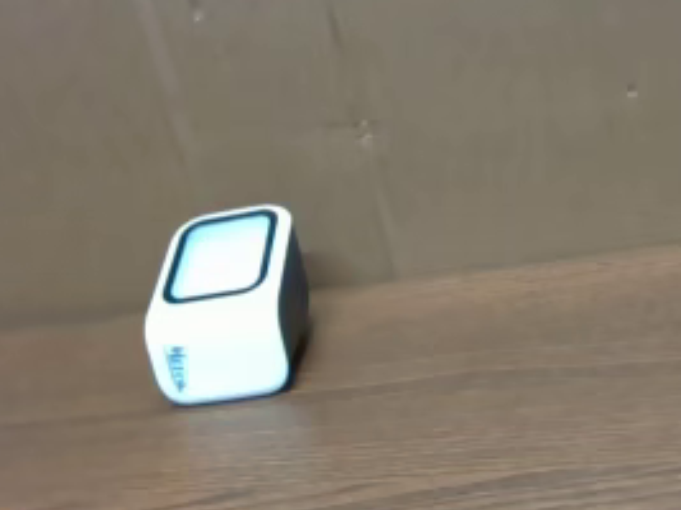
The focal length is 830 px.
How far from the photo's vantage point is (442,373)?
506 millimetres

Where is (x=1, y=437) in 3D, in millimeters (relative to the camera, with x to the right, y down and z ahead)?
(-225, 123, 573)

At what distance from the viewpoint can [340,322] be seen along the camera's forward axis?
0.610 meters

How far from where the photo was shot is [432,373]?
50.9cm

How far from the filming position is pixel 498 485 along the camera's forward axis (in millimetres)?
392

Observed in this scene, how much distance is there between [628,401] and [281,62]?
35.1cm

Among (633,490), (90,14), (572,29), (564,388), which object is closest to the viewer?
(633,490)

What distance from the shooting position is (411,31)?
23.08 inches

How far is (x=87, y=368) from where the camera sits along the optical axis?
2.121 ft

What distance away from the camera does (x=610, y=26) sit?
0.549 m

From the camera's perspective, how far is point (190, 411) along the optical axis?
54.1cm

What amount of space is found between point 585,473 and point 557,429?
3.9 centimetres

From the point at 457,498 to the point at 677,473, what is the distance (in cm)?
10.4

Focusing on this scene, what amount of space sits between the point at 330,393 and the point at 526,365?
0.123 m

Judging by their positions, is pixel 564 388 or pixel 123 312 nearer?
pixel 564 388

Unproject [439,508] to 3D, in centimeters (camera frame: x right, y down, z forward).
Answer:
(4.9, 12.3, 38.9)

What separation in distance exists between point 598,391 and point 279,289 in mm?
208

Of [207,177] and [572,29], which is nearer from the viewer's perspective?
[572,29]

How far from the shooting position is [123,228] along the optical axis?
71.5 cm

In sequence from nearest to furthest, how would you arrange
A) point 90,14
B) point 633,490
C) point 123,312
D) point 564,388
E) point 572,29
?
1. point 633,490
2. point 564,388
3. point 572,29
4. point 90,14
5. point 123,312

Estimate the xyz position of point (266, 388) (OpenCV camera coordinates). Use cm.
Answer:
(-4.6, 8.6, 53.4)

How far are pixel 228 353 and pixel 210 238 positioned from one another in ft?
0.315

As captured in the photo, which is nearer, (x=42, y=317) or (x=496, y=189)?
(x=496, y=189)
